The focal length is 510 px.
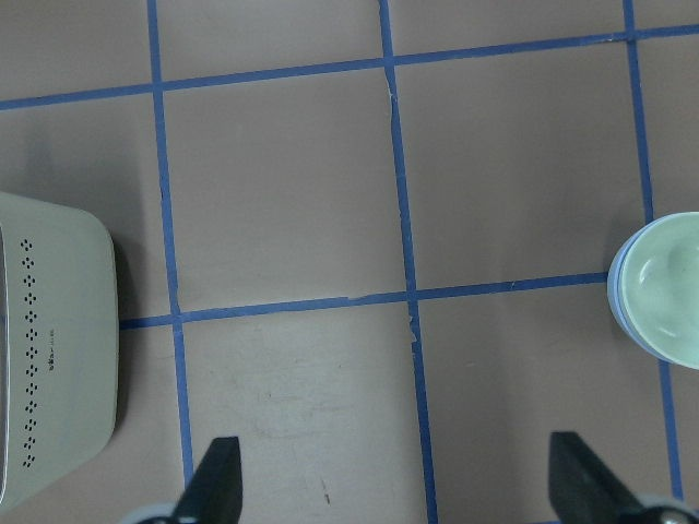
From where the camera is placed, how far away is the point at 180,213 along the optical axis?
50.6 cm

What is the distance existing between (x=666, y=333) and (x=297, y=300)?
1.144 feet

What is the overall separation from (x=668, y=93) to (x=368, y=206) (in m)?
0.308

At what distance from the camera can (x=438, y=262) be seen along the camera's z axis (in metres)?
0.501

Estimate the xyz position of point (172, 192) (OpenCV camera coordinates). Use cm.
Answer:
(-18.4, -6.7, 50.5)

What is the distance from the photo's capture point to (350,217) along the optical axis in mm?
502

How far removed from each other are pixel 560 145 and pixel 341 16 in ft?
0.807

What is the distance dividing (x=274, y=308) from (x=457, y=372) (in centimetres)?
19.1

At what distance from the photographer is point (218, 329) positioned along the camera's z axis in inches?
20.04

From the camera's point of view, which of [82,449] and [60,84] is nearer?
[82,449]

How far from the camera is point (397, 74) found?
1.623 ft

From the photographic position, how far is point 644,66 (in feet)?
1.601

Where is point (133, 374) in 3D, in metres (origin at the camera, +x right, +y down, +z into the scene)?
(-0.226, 0.115, 0.513)

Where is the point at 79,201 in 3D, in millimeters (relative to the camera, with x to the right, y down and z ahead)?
(-278, -59, 508)

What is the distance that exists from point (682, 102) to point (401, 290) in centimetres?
32.5

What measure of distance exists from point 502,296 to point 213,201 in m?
0.300

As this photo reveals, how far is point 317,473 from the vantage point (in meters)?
0.511

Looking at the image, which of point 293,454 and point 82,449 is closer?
point 82,449

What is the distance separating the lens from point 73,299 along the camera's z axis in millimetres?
423

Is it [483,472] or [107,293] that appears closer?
[107,293]

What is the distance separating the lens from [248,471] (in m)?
0.509
